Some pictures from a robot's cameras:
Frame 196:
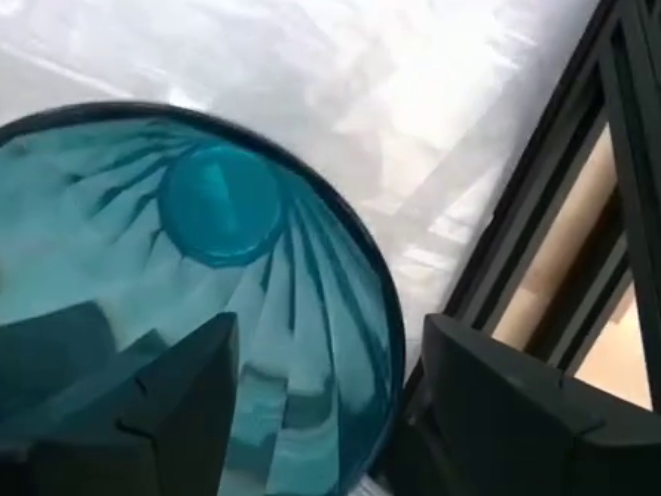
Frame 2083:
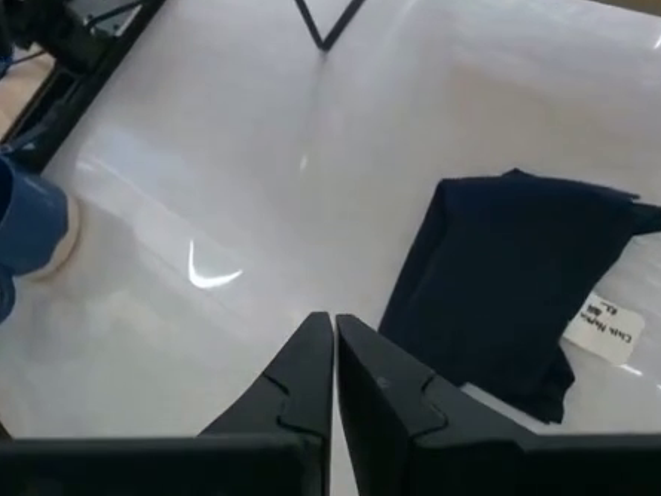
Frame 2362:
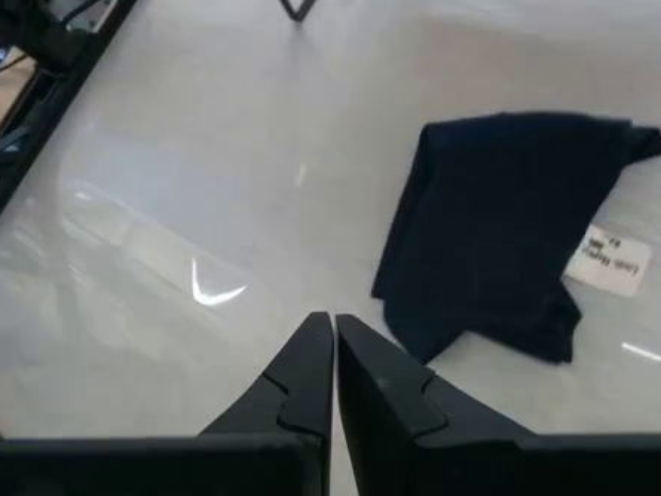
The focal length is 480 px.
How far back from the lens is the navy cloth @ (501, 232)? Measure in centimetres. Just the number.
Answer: 30.0
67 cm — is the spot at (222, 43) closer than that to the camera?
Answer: Yes
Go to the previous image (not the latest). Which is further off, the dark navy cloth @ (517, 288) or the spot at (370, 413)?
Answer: dark navy cloth @ (517, 288)
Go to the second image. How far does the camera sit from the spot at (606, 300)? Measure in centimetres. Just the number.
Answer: 32.8
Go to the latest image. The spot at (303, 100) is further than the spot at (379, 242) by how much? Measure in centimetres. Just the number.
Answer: 6.8
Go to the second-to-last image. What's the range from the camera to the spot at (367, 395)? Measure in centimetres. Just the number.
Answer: 8.1
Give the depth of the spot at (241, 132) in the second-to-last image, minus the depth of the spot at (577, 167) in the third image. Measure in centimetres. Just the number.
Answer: 17.3
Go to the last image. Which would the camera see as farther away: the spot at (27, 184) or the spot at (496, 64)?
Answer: spot at (27, 184)
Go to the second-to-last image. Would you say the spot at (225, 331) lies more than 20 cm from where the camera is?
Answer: Yes
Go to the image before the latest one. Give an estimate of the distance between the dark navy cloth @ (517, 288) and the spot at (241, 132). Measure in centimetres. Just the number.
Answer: 29.4
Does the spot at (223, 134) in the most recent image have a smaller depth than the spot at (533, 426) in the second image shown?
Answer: No
